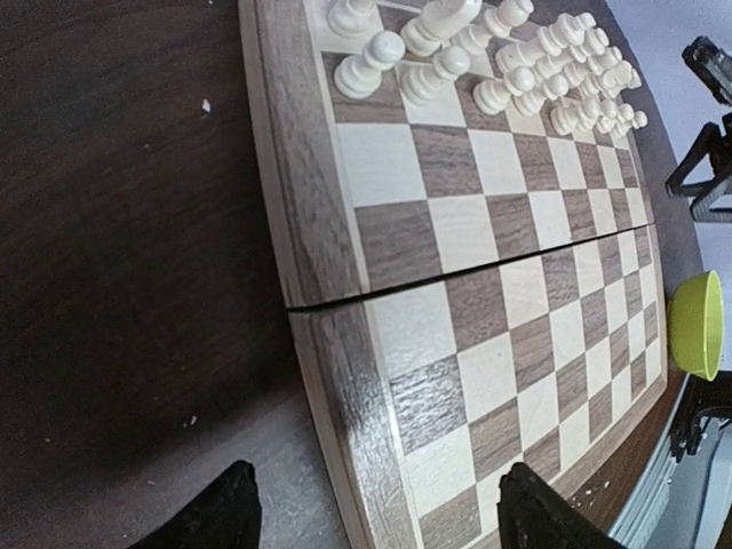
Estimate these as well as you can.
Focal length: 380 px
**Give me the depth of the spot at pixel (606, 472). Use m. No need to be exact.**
Roughly 0.25m

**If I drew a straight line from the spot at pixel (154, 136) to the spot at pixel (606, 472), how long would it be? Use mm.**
Roughly 361mm

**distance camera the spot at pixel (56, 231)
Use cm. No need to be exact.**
Roughly 10cm

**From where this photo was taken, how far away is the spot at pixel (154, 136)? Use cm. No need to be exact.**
Roughly 11cm

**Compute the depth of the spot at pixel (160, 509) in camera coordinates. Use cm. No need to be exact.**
Roughly 11cm

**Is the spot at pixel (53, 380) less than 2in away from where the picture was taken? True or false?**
False

